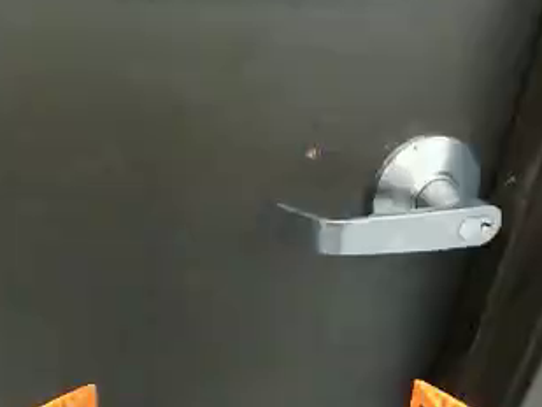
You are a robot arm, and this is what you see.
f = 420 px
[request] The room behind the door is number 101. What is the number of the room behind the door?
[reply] The room behind the door is number 101.
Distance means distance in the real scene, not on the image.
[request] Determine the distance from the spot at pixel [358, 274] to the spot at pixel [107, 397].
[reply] Around 9.4 inches
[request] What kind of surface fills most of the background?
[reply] Most of the background is a plain, dark grey surface.
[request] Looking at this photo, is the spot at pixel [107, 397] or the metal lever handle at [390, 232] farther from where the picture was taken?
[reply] The spot at pixel [107, 397]
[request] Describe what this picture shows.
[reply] A silver lever handle with a keyhole is mounted on a dark door, with two orange gripper tips showing at the bottom edge.
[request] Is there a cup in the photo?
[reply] No, there isn't.
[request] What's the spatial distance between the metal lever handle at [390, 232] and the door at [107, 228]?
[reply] Around 7.4 inches
